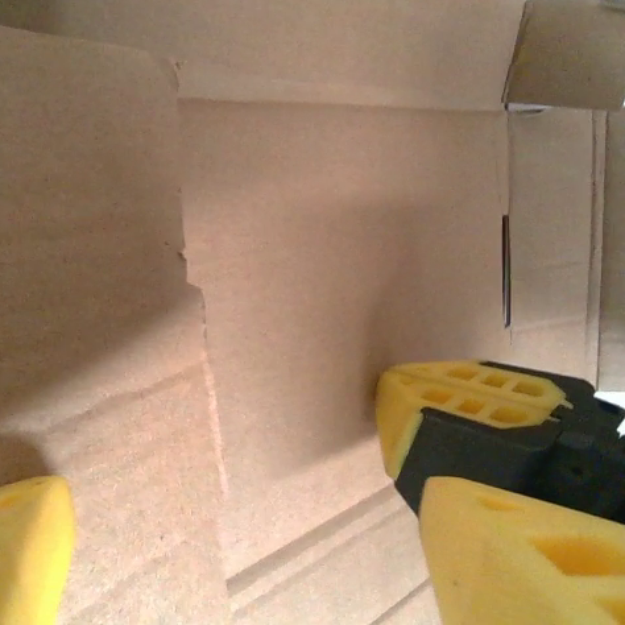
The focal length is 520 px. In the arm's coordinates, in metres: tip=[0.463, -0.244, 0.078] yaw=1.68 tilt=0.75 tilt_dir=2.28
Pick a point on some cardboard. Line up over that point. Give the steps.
Cardboard: pixel (12, 328)
Where the gripper would land: (167, 458)
Offset right in the picture: about -0.033 m
Offset up in the picture: about 0.031 m
Picture right, in the arm's axes = (cos(yaw), sin(yaw)) = (cos(1.68), sin(1.68)) = (-0.109, 0.994)
Picture up, in the arm's axes = (-sin(yaw), cos(yaw)) = (-0.994, -0.109)
Move = offset right * picture right + offset up * picture up = -0.033 * (-0.109, 0.994) + 0.031 * (-0.994, -0.109) = (-0.027, -0.036) m
New position = tip + move = (0.463, -0.244) + (-0.027, -0.036) = (0.436, -0.280) m
Length of the move = sqrt((-0.027)^2 + (-0.036)^2) = 0.045 m
Lined up to begin with (within 0.02 m)? 0.045 >= 0.02, so no
